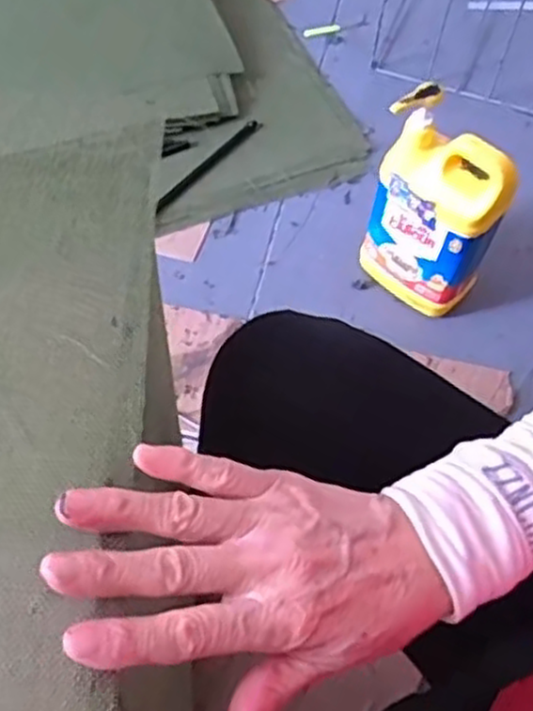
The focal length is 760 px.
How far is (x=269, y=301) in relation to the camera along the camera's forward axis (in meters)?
1.025

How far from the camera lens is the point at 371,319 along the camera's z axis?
1011mm

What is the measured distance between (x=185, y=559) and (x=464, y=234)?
2.258 ft

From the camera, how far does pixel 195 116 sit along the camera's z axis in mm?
1157

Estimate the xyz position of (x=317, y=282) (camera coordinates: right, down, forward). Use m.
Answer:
(0.068, -0.099, 1.049)

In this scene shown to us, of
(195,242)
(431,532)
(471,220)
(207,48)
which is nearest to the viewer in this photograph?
(431,532)

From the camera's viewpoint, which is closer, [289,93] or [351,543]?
[351,543]

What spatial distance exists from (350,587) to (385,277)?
30.17 inches

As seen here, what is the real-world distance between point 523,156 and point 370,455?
0.828 meters

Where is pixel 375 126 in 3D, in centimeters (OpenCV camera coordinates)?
(16.5, -35.1, 119.9)

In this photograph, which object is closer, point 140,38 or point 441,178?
point 441,178

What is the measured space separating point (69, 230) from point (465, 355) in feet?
2.363

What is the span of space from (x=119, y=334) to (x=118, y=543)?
0.094 metres

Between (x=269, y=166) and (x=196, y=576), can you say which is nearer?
(x=196, y=576)

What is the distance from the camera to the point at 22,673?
255 millimetres

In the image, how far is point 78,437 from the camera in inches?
12.02

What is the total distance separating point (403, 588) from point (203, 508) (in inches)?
3.46

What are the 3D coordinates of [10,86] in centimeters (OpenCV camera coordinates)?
(-41.3, -43.1, 121.9)

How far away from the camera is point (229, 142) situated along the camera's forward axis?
3.819 ft

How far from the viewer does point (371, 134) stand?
119.6cm

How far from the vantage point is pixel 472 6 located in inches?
53.41

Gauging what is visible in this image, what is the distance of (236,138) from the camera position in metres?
1.167

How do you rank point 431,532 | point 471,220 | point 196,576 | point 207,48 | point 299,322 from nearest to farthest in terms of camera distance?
point 196,576 → point 431,532 → point 299,322 → point 471,220 → point 207,48
